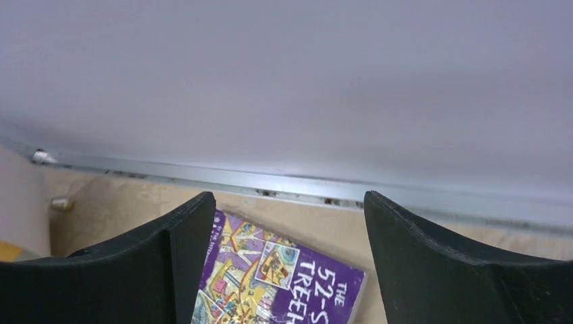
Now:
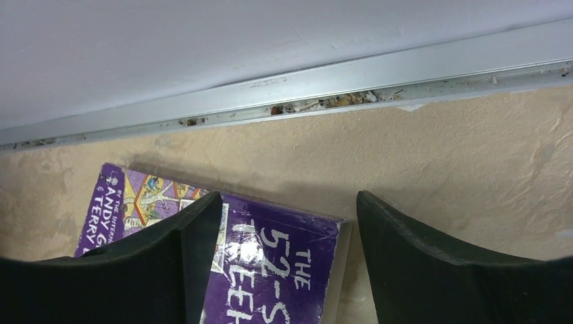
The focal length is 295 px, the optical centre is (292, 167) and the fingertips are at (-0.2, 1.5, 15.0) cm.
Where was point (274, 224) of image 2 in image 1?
[327, 266]
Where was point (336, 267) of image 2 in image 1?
[359, 296]
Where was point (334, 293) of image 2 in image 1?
[354, 313]
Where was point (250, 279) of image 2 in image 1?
[306, 296]
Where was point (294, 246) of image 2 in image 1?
[338, 280]
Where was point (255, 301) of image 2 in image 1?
[308, 309]
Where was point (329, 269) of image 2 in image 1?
[356, 296]
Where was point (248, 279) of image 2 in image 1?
[305, 296]
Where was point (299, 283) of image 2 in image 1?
[337, 301]
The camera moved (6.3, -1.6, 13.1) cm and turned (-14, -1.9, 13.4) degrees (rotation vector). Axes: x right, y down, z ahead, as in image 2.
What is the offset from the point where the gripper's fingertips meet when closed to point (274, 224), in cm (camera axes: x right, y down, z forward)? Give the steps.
Match in image 1: (327, 266)
Lens distortion: small
With the camera's turn undone = (327, 266) rotated by (14, 1.9, -13.4) degrees = (348, 180)
Parallax in x = 348 - 274 = 74 px
Pixels from centre = 348 - 292 = 56 px
Depth = (focal length * move right - pixels from centre * move ahead) / parallax = (295 * 6.3 - 56 * 13.1) / 74 = (1858.5 - 733.6) / 74 = 1124.9 / 74 = 15.2 cm
Right of the camera = (x - centre x) * depth / focal length = (274 - 292) * 15.2 / 295 = -0.9 cm
Down from the camera = (y - centre y) * depth / focal length = (224 - 167) * 15.2 / 295 = 2.9 cm
From the fingertips = (right, down, depth) - fingertips = (-0.9, 2.9, 15.2) - (-0.2, 1.5, 15.0) = (-0.7, 1.4, 0.2) cm
Between the fingers? maybe
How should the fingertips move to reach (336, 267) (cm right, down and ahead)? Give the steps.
Match in image 1: (359, 296)
Lens distortion: small
With the camera's turn undone = (359, 296) rotated by (14, 1.9, -13.4) degrees = (383, 200)
Parallax in y = 200 - 267 = -67 px
Pixels from centre = 200 - 167 = 33 px
Depth = (focal length * move down - pixels from centre * move ahead) / parallax = (295 * (-1.6) - 33 * 13.1) / (-67) = (-472 - 432.3) / (-67) = -904.3 / (-67) = 13.5 cm
Right of the camera = (x - centre x) * depth / focal length = (336 - 292) * 13.5 / 295 = 2.0 cm
Down from the camera = (y - centre y) * depth / focal length = (267 - 167) * 13.5 / 295 = 4.6 cm
From the fingertips = (right, down, depth) - fingertips = (2.0, 4.6, 13.5) - (-0.2, 1.5, 15.0) = (2.2, 3.1, -1.5) cm
Between the fingers? maybe
